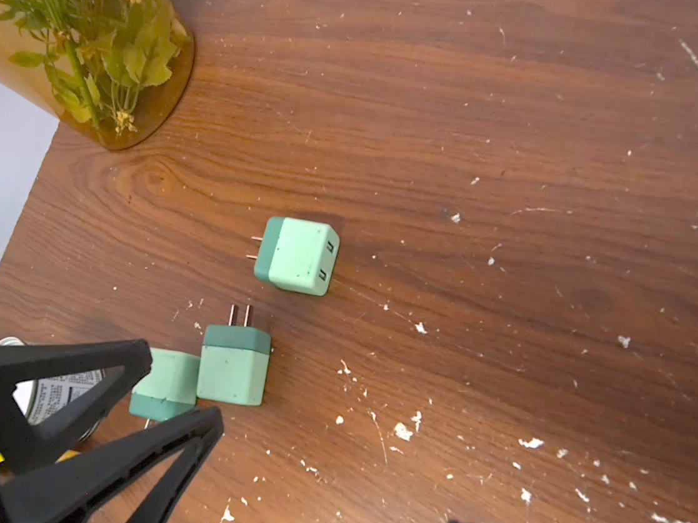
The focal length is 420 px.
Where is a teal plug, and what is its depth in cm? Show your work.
Location: (297, 253)
Endpoints: (260, 248), (335, 262)
Size in the image = √((335 - 260)² + (262 - 248)²) = 76 px
True size ≈ 5.3 cm
Distance = focal length · true size / size in the image = 420 · 5.3 / 76 = 29.3 cm
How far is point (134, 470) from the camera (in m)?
0.154
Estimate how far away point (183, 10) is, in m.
0.474
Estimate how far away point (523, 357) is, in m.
0.232
